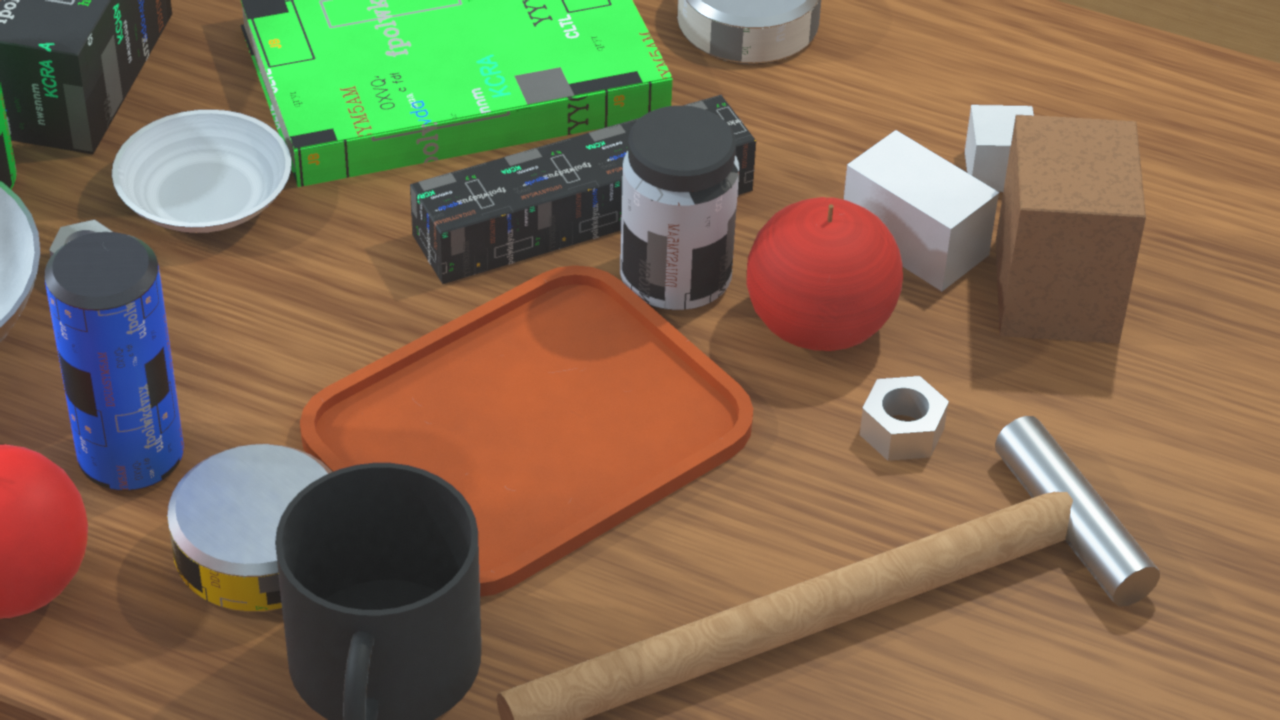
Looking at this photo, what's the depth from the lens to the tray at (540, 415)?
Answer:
Close to 1.40 m.
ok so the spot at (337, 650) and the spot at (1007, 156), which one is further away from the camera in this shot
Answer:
I'd go with the spot at (1007, 156).
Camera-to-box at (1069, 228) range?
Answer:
Looks like 1.40 m.
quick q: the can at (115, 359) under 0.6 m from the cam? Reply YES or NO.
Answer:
NO
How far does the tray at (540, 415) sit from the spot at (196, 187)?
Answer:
Somewhere around 0.26 m.
